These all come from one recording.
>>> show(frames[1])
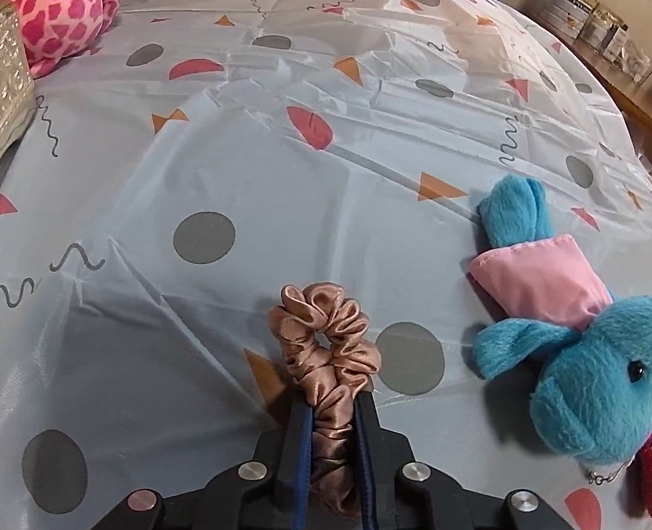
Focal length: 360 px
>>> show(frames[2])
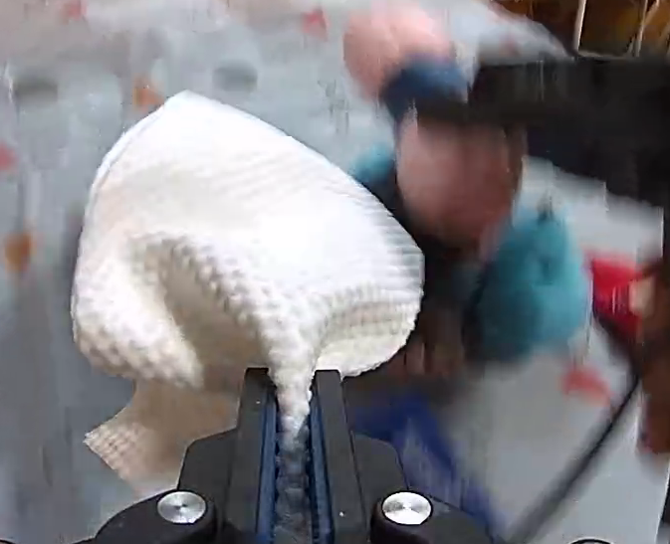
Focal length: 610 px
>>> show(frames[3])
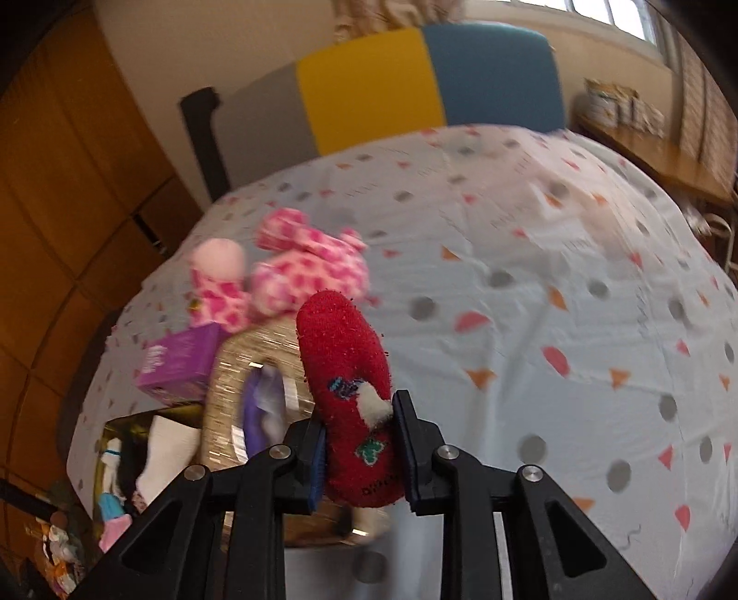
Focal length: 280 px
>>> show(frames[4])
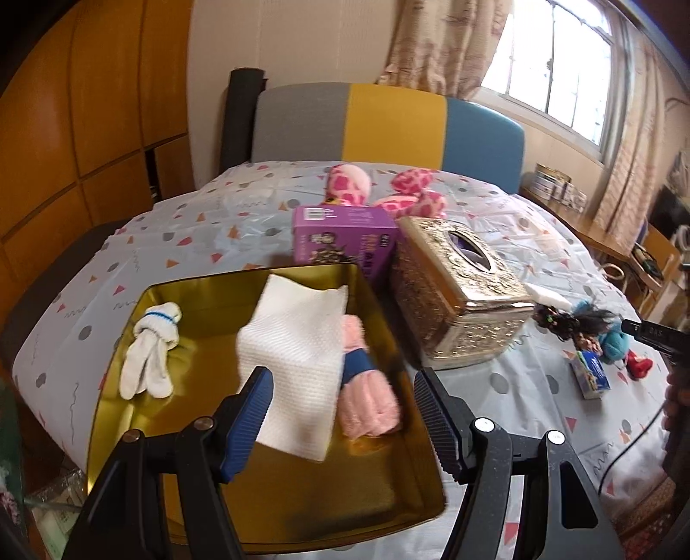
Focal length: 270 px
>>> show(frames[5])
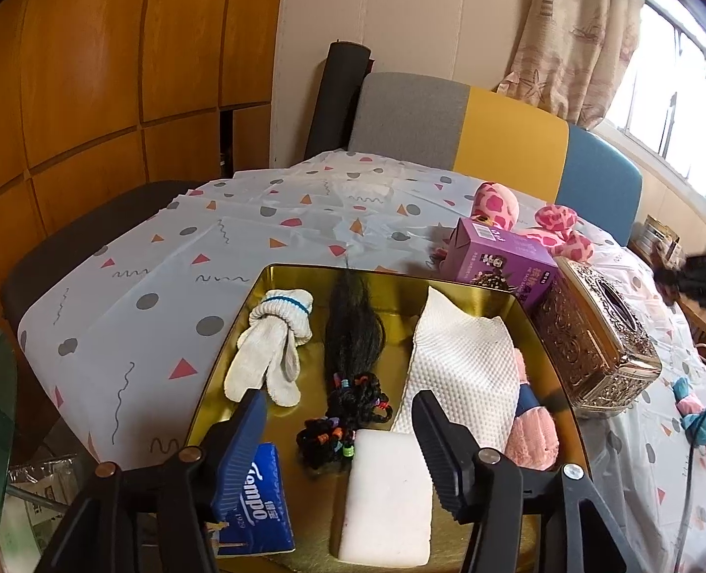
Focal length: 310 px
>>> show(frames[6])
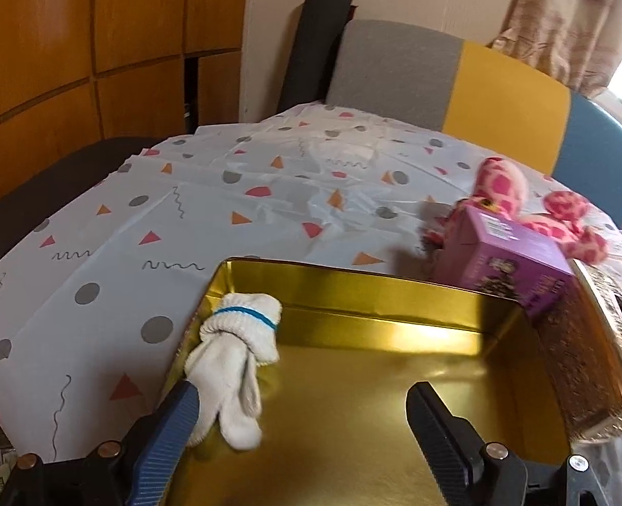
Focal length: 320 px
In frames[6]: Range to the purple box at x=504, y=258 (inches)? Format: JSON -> {"estimate_in": 9.1}
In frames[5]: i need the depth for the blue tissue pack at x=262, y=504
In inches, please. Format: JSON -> {"estimate_in": 5.5}
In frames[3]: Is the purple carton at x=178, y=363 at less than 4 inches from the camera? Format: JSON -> {"estimate": false}
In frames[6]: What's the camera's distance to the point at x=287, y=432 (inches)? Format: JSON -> {"estimate_in": 7.7}
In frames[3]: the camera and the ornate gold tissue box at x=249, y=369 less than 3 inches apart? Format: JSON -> {"estimate": false}
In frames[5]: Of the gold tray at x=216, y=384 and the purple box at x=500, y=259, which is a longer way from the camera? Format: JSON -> {"estimate": "purple box"}
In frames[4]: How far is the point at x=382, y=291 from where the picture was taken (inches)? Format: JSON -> {"estimate_in": 14.3}
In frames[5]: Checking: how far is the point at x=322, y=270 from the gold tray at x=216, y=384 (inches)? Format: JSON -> {"estimate_in": 6.3}
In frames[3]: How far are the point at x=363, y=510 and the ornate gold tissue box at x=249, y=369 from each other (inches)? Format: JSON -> {"estimate_in": 5.0}
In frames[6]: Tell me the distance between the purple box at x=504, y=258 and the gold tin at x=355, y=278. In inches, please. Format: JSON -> {"estimate_in": 5.2}
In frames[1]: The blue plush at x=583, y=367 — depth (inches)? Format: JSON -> {"estimate_in": 4.0}
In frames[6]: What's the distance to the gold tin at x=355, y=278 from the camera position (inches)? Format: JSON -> {"estimate_in": 10.2}
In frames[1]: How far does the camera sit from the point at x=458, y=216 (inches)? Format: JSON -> {"estimate_in": 7.3}
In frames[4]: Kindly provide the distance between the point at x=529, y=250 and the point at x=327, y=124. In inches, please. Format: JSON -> {"estimate_in": 32.7}
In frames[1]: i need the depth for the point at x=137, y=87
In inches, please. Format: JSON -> {"estimate_in": 7.9}
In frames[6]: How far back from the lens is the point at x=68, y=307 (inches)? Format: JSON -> {"estimate_in": 10.0}
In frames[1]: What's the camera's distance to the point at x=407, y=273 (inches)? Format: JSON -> {"estimate_in": 6.3}
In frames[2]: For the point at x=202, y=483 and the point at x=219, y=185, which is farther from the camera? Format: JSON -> {"estimate": "point at x=219, y=185"}
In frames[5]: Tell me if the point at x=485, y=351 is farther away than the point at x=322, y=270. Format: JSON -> {"estimate": false}
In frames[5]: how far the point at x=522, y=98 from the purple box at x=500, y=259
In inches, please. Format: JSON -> {"estimate_in": 43.2}
